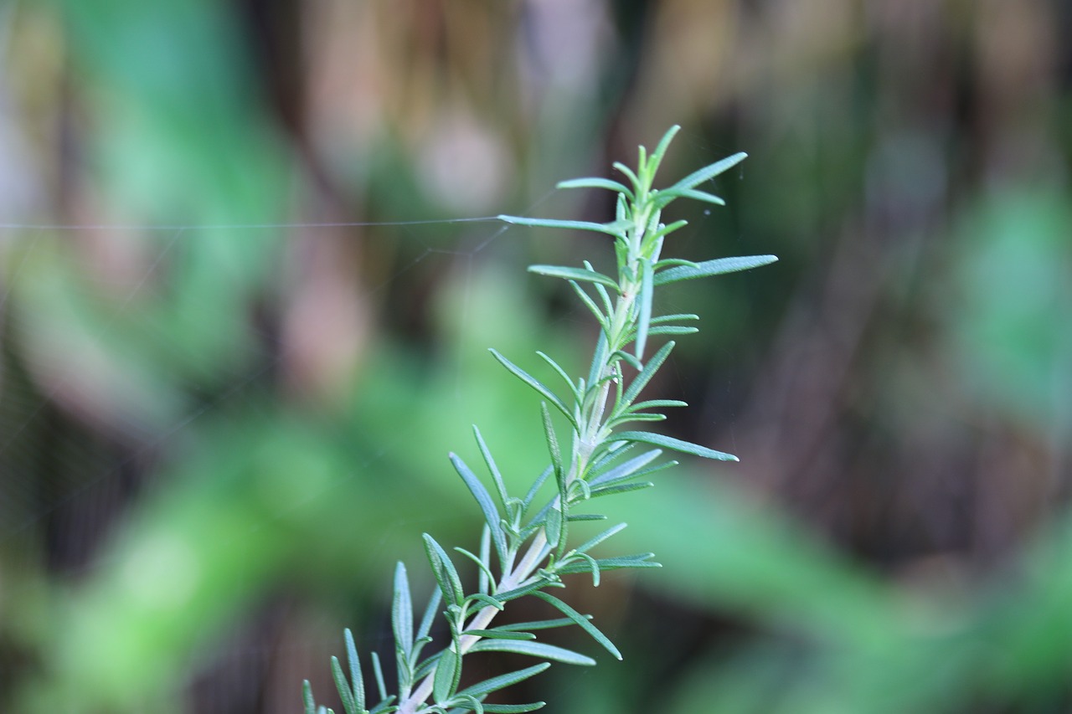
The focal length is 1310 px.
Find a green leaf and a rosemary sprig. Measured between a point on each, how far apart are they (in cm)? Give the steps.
Green leaf: pixel (567, 224), depth: about 19.6 cm
Rosemary sprig: pixel (574, 470), depth: about 21.0 cm
Difference across the image: about 3.8 cm
Depth difference = 21.0 - 19.6 = 1.4 cm
Total distance = sqrt(difference across the image^2 + depth difference^2) = sqrt(3.8^2 + 1.4^2) = 4.0 cm
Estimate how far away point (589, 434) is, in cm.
21.0
